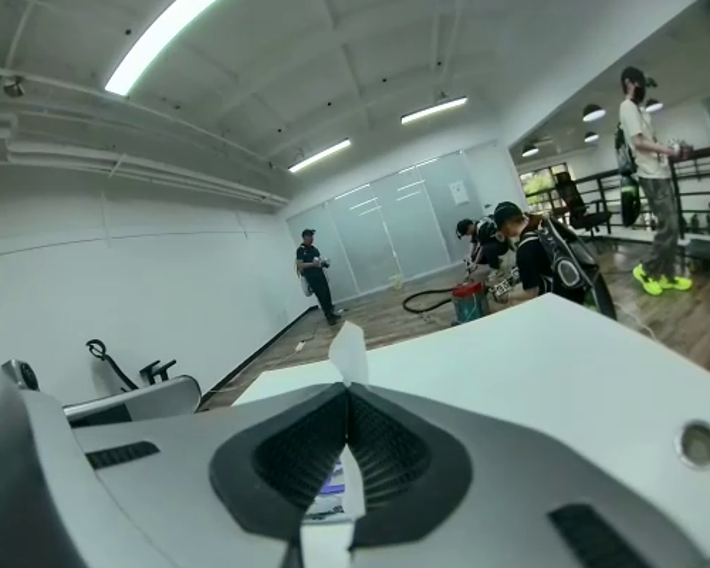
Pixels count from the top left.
Q: How far is point (386, 244) to point (445, 165) (meters)? Digits only.
A: 2.10
Q: Judge whether point (513, 142) lies more than 2 m away from the camera.
A: Yep.
Q: How much deeper does point (386, 244) sit in the image than point (524, 351) (meters)? Digits only.
A: 4.18
